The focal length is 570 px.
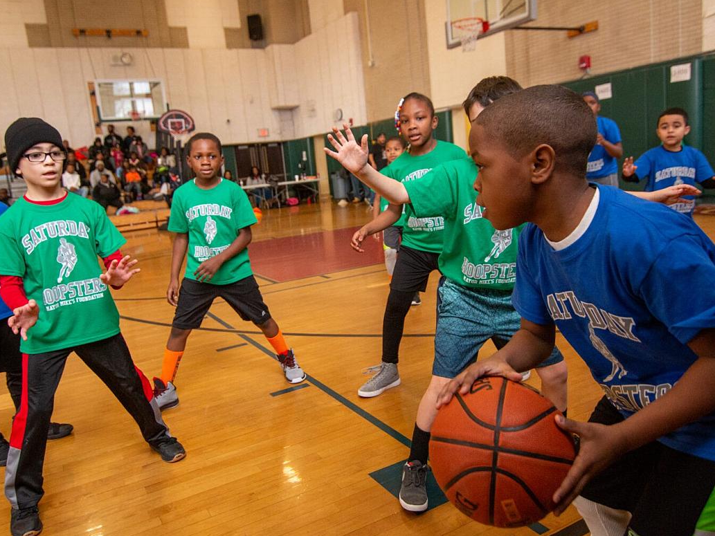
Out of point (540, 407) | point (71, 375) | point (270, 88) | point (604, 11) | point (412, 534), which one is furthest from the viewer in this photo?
point (270, 88)

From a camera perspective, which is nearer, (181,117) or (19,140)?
(19,140)

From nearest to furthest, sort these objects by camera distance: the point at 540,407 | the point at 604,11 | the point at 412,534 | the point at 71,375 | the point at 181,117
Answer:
the point at 540,407
the point at 412,534
the point at 71,375
the point at 604,11
the point at 181,117

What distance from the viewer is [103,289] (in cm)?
256

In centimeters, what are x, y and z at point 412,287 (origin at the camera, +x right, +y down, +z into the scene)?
(31, 11, 328)

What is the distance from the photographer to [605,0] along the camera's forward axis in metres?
10.2

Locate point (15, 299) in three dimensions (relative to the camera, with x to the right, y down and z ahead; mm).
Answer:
(-1417, 129, 2340)

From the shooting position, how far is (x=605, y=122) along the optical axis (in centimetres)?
632

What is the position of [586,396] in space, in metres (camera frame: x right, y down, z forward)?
(1.24, 0.70, 3.11)

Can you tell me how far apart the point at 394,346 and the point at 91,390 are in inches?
85.6

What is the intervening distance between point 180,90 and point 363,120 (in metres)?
6.75

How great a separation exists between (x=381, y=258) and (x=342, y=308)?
99.5 inches

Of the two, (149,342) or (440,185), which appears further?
(149,342)

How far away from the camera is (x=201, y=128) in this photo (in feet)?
66.9

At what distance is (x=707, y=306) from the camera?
105 cm

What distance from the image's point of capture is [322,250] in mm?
9024

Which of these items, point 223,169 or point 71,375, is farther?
point 223,169

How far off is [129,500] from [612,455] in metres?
2.15

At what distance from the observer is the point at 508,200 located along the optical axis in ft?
4.21

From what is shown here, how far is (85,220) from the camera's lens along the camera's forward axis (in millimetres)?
2558

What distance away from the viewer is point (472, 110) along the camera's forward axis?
7.32 ft

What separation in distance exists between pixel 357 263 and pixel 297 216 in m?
7.61

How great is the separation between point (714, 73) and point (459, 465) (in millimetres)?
9856
